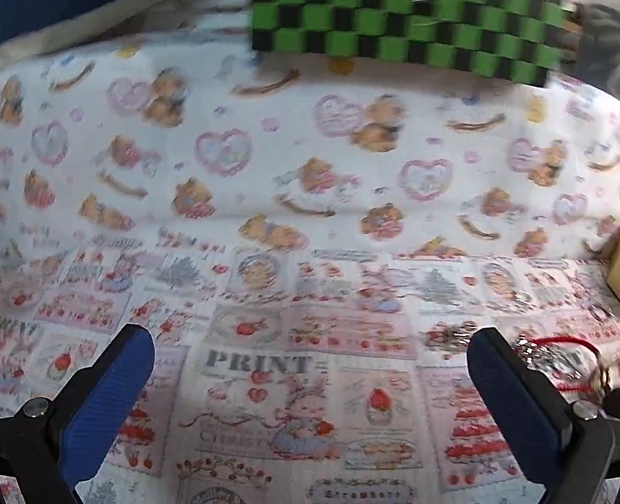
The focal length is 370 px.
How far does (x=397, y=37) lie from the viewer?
15.8cm

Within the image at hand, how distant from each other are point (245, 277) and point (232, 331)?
0.05 meters

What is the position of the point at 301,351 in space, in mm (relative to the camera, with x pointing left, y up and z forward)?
(4, -52, 190)

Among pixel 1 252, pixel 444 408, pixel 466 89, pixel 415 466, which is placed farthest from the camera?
pixel 1 252

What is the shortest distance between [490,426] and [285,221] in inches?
7.10

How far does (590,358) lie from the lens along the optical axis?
18.4 cm

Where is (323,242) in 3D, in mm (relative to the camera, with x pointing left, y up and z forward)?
(-10, 7, 262)

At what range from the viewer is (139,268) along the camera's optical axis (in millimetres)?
237

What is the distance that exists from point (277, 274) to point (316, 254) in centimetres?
3.3

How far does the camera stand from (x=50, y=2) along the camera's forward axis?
16.4 cm

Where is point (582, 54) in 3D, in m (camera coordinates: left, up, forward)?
(-0.233, 0.160, 0.218)

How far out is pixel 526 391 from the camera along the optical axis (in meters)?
0.07

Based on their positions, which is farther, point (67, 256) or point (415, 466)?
point (67, 256)

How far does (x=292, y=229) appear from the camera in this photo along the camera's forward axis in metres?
0.26

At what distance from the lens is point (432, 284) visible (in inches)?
9.48

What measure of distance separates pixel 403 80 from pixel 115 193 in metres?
0.21

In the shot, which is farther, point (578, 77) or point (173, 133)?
point (578, 77)

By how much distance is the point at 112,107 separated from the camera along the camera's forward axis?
19.7 centimetres

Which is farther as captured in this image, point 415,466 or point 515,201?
point 515,201

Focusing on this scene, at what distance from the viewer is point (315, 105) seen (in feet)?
0.66

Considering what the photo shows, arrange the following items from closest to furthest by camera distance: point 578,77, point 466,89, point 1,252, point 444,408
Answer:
point 444,408, point 466,89, point 578,77, point 1,252

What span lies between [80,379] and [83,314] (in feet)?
0.49

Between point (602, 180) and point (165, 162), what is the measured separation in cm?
32.9
